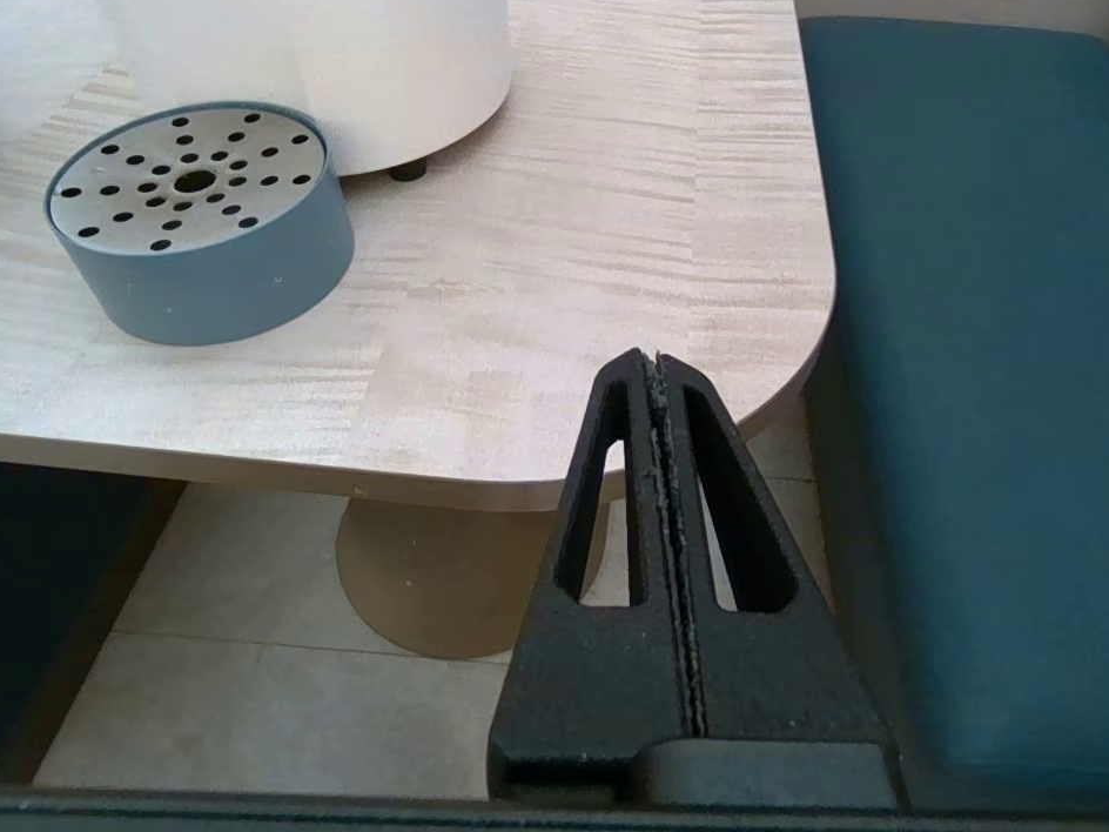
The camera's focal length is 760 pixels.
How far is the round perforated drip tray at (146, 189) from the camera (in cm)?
30.5
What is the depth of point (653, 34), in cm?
50.7
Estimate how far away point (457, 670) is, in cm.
94.0
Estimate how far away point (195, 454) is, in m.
0.29
